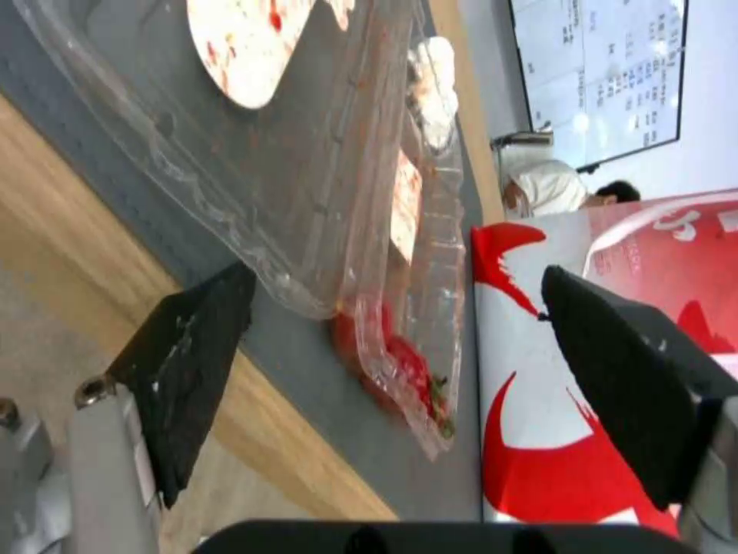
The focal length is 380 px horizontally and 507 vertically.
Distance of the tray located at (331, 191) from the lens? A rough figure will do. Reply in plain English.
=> I'd estimate 17 cm.
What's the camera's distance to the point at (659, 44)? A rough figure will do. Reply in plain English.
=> Roughly 248 cm from the viewpoint.
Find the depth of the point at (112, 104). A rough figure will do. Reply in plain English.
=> Looks like 9 cm.
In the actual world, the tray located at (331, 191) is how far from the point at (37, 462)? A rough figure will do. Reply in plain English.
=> Estimated: 13 cm.
